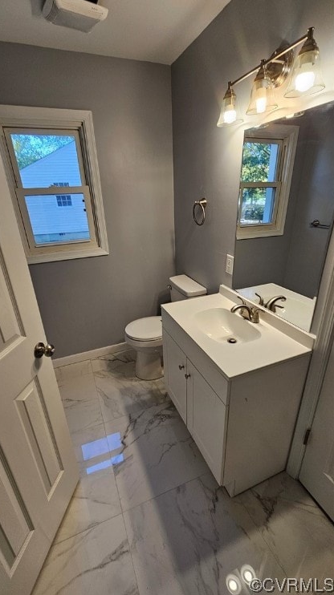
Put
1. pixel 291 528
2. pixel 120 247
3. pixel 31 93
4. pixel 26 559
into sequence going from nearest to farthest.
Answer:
pixel 26 559 < pixel 291 528 < pixel 31 93 < pixel 120 247

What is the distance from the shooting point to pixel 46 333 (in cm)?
224

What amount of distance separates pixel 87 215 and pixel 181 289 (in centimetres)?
100

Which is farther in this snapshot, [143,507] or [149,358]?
[149,358]

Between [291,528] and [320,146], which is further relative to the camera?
[291,528]

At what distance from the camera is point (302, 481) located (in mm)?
1358

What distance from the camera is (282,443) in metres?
1.32

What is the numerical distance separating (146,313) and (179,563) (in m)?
1.79

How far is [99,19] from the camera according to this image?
1.27 m

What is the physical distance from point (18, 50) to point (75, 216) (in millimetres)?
1034

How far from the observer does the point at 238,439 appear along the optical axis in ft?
3.80

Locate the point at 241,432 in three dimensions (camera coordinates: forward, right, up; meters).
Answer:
(1.15, 0.33, -0.60)

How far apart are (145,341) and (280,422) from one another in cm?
105

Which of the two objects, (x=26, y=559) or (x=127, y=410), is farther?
(x=127, y=410)

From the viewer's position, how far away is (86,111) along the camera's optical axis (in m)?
1.80

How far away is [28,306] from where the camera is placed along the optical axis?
3.19ft

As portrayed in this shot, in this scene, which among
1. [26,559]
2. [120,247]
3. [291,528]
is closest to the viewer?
[26,559]

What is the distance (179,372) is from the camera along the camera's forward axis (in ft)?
4.97

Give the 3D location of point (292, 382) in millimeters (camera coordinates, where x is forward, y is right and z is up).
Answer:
(1177, 575, -391)

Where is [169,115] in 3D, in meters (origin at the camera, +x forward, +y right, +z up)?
(2.02, 0.01, 1.46)

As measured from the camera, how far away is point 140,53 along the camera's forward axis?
5.69 feet

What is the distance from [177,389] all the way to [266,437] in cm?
55

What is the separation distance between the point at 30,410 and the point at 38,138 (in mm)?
1872
